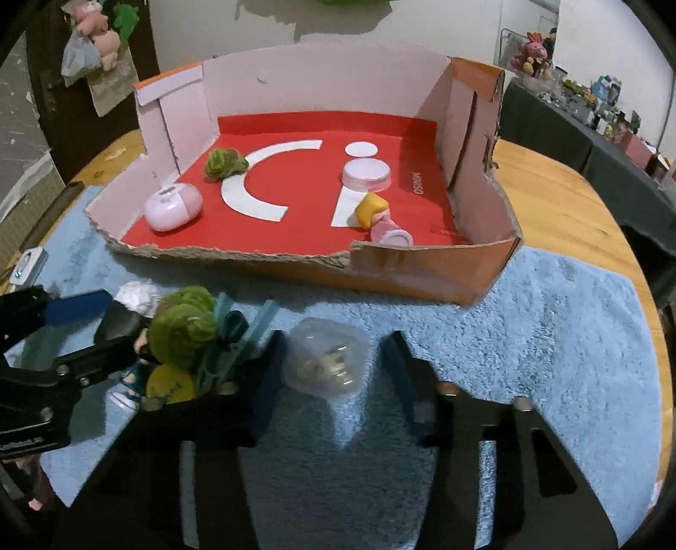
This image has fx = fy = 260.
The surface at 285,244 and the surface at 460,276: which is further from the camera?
The more distant is the surface at 285,244.
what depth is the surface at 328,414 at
Estimated at 10.4 centimeters.
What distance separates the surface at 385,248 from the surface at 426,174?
Around 15.9 centimeters, point to point.
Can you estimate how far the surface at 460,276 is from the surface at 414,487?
9.5 centimeters
